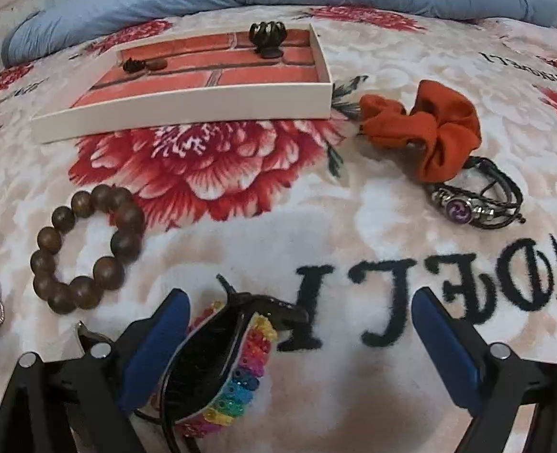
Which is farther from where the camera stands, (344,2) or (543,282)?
(344,2)

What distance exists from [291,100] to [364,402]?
0.21 meters

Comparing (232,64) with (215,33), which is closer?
(232,64)

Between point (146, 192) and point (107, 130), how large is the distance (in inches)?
4.42

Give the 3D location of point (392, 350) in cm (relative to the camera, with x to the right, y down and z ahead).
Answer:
(5.0, 5.7, 11.8)

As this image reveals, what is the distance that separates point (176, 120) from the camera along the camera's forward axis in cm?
23.9

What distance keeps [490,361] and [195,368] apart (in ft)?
0.33

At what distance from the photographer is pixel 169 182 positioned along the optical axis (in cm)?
20.0

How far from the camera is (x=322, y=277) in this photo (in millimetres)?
147

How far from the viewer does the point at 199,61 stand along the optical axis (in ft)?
1.13

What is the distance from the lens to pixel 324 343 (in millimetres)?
123

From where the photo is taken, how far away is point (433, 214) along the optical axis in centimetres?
16.9

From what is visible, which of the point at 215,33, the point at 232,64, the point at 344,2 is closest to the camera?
the point at 232,64

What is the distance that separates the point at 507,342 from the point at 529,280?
0.05 m

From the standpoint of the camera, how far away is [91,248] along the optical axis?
165 millimetres

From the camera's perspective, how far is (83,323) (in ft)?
0.43

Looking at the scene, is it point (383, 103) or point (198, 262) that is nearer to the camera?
point (198, 262)

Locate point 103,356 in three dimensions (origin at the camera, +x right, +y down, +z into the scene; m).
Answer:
(-0.049, 0.037, 0.067)

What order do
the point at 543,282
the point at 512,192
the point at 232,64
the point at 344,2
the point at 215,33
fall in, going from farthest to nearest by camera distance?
1. the point at 344,2
2. the point at 215,33
3. the point at 232,64
4. the point at 512,192
5. the point at 543,282

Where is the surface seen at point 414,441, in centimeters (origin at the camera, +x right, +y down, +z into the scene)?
(5.3, 9.0, 8.8)

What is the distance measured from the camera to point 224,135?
232 millimetres

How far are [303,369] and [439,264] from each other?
0.09 m

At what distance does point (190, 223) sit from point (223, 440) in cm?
12.3
